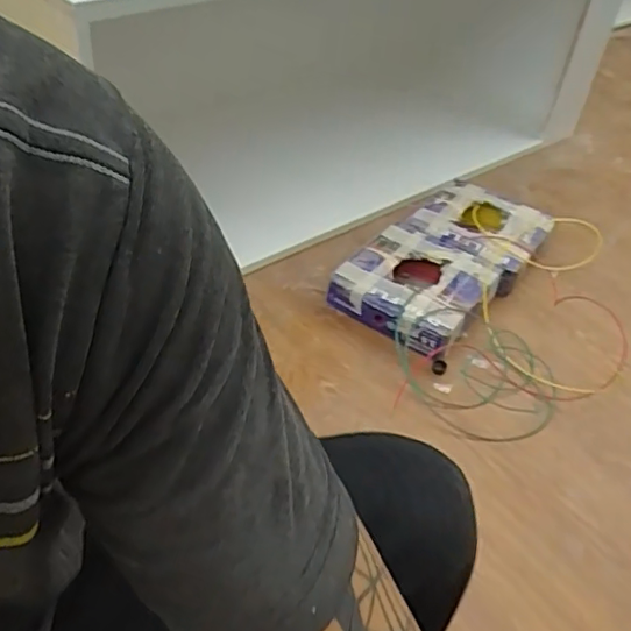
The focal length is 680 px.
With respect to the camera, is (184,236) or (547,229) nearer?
(184,236)

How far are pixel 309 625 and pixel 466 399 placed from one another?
99.2 cm

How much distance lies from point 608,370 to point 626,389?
4.7cm

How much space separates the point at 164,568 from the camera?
9.82 inches

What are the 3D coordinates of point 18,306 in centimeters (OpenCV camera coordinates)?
(-8.1, -0.2, 18.3)

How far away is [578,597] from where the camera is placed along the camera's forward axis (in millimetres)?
988

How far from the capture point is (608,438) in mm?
1187

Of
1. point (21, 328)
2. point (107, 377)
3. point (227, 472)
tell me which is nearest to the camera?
point (21, 328)

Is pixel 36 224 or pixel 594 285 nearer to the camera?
pixel 36 224

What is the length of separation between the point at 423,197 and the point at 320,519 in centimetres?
143.3

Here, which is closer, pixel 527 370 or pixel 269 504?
pixel 269 504

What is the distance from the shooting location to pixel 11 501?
0.219 metres

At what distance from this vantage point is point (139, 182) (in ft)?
0.679

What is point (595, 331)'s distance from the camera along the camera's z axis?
1.374 m

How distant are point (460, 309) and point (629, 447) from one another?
364 mm

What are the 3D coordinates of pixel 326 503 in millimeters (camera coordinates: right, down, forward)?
(4, 76, 279)

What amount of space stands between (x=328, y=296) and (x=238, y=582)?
1106 millimetres

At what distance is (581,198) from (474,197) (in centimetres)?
27.3

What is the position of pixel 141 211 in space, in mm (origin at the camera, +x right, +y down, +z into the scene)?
(-53, -32, 206)

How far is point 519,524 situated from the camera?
1.062 metres

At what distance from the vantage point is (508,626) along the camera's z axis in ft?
3.079

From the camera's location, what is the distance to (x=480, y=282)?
1350 mm

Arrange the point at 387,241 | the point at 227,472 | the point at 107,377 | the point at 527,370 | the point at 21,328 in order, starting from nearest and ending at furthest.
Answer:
the point at 21,328 < the point at 107,377 < the point at 227,472 < the point at 527,370 < the point at 387,241
